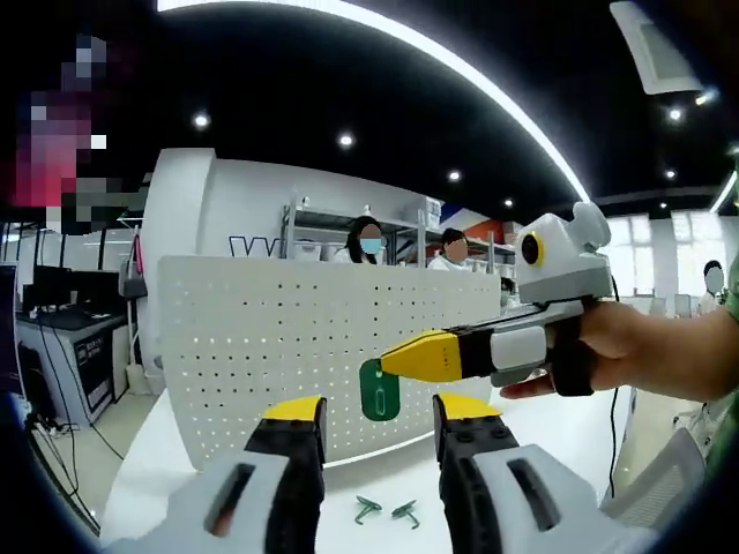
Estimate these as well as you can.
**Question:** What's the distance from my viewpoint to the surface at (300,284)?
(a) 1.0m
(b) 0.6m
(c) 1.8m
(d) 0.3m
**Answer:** (d)

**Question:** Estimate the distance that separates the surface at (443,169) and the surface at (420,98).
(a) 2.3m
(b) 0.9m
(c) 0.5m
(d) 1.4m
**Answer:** (d)

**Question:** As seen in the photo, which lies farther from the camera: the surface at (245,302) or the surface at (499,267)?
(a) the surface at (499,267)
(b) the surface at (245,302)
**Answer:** (a)

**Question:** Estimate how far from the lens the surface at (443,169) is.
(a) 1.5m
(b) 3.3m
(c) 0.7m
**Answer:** (b)

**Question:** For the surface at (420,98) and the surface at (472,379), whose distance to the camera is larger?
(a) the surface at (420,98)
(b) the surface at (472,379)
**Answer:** (a)

